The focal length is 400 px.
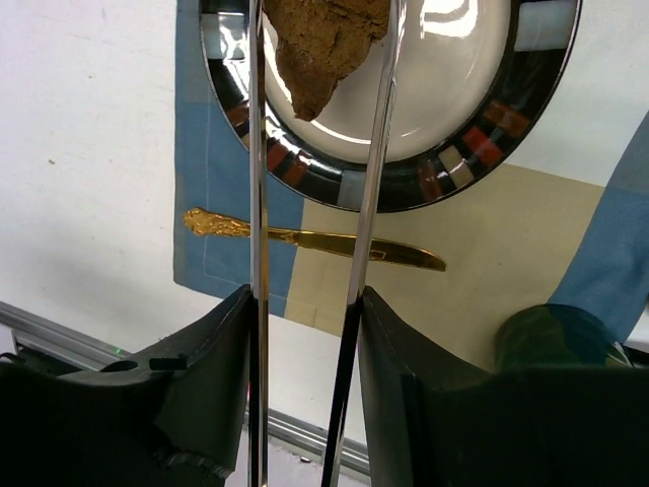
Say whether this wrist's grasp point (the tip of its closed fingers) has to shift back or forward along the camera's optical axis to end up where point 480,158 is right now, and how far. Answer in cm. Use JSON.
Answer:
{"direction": "forward", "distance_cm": 9.5}

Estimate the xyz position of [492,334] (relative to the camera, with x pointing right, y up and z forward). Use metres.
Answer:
(0.133, -0.067, 0.314)

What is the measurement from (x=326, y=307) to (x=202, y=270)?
12.3 centimetres

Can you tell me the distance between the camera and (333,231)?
317mm

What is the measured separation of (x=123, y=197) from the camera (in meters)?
0.367

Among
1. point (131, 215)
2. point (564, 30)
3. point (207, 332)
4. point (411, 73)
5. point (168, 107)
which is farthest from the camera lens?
point (131, 215)

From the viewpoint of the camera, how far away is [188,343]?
89 mm

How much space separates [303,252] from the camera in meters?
0.333

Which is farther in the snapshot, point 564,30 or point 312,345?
point 312,345

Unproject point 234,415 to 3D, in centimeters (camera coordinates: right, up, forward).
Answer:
(-2.1, -3.8, 9.0)

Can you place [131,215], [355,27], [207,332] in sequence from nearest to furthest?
[207,332]
[355,27]
[131,215]

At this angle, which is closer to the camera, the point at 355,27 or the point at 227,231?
the point at 355,27

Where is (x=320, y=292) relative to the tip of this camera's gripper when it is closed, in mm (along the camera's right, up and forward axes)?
(3, -21, 195)

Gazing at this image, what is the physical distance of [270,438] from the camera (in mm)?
443

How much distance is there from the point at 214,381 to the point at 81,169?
0.373 metres

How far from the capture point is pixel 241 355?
0.098 metres

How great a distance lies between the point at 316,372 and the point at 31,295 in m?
0.356

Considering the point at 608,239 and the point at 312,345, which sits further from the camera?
the point at 312,345

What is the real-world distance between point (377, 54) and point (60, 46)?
263mm

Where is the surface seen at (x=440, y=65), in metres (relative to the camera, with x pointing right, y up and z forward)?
(0.071, 0.112, 0.241)

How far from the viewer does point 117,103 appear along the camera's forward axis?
32.8 centimetres

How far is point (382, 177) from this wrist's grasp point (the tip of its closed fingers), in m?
0.146

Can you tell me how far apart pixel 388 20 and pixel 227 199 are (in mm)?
203

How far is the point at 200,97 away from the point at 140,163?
3.51 inches

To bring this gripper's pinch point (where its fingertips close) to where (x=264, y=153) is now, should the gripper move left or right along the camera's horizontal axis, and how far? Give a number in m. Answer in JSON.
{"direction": "left", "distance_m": 0.037}

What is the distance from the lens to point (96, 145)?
1.152 ft

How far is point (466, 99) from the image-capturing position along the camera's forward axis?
0.797 feet
